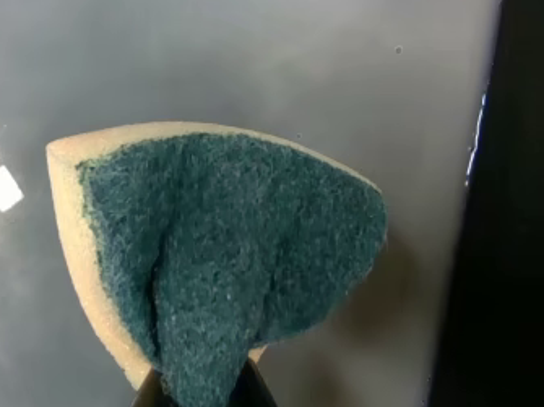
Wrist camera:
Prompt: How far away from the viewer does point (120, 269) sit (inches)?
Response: 3 inches

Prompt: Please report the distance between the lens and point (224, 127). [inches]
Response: 5 inches

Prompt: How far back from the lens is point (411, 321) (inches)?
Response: 5 inches

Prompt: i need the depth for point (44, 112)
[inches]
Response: 5 inches

